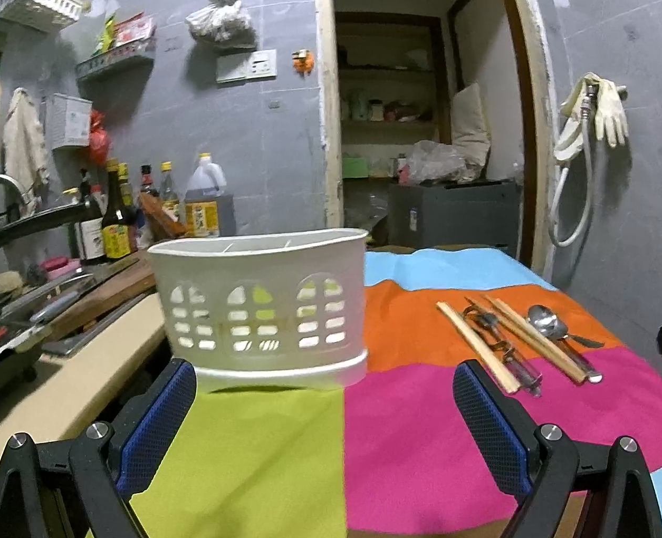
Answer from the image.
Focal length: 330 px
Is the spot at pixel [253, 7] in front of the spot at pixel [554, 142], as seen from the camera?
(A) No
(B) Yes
B
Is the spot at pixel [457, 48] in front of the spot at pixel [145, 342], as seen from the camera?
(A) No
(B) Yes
A
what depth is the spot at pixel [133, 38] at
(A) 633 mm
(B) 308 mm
A
